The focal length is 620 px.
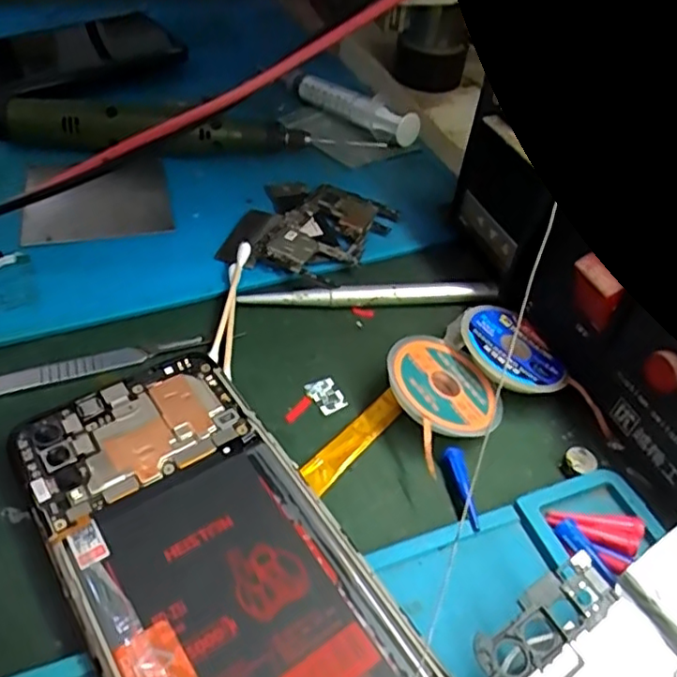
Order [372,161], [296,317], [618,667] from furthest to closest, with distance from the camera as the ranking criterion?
[372,161] > [296,317] > [618,667]

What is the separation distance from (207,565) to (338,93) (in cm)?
28.3

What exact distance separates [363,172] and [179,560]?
0.735ft

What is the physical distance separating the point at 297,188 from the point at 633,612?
0.767 ft

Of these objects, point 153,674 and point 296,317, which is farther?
point 296,317

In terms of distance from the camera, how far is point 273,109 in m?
0.372

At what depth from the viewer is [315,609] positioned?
16.6 centimetres

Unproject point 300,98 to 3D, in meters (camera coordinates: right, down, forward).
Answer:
(-0.023, -0.146, 0.374)

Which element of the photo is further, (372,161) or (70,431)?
(372,161)

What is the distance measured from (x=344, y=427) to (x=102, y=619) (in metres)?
0.098

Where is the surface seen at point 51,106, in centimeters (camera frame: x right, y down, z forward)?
(-14.5, -11.7, 31.1)

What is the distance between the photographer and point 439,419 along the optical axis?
8.30 inches

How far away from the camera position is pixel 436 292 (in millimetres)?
269

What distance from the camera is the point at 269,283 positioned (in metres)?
0.271

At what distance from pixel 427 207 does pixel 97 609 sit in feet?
0.759

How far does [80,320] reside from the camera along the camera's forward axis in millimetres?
247

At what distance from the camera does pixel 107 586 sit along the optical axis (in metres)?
0.167

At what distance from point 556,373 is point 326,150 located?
0.175 m

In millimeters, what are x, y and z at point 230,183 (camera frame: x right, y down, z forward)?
(-56, -80, 316)

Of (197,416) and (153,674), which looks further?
(197,416)

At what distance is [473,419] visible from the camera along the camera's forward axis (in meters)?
0.218

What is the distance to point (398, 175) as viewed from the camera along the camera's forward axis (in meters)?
0.329

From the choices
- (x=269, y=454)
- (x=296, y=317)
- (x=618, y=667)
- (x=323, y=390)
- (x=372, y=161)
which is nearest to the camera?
(x=618, y=667)
